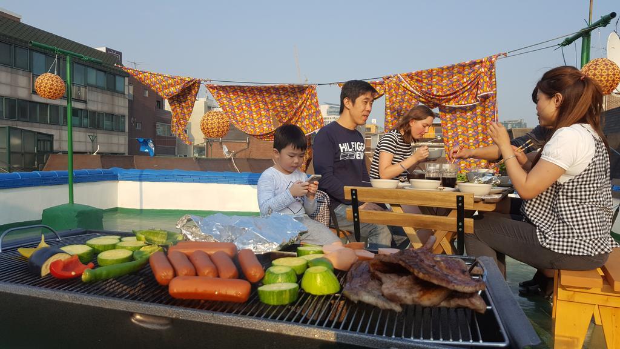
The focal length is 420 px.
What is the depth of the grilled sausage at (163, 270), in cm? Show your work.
Edge pixels: (152, 253), (168, 284)
Physical size: about 15.9 cm
Size in the image = sqrt((168 - 152)^2 + (284 - 253)^2) = 35 px
Depth = focal length * physical size / size in the image = 420 * 15.9 / 35 = 190.8 cm
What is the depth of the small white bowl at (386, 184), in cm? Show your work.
Edge pixels: (370, 183), (399, 184)
Physical size: about 23.1 cm
Size in the image = sqrt((399 - 370)^2 + (184 - 183)^2) = 29 px
Depth = focal length * physical size / size in the image = 420 * 23.1 / 29 = 334.6 cm
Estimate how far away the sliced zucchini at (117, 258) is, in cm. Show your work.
Edge pixels: (96, 259), (133, 253)
Physical size: about 19.1 cm
Size in the image = sqrt((133 - 96)^2 + (259 - 253)^2) = 37 px
Depth = focal length * physical size / size in the image = 420 * 19.1 / 37 = 216.8 cm
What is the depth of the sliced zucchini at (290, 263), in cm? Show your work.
Edge pixels: (272, 260), (304, 272)
Physical size: about 16.9 cm
Size in the image = sqrt((304 - 272)^2 + (272 - 260)^2) = 34 px
Depth = focal length * physical size / size in the image = 420 * 16.9 / 34 = 208.8 cm
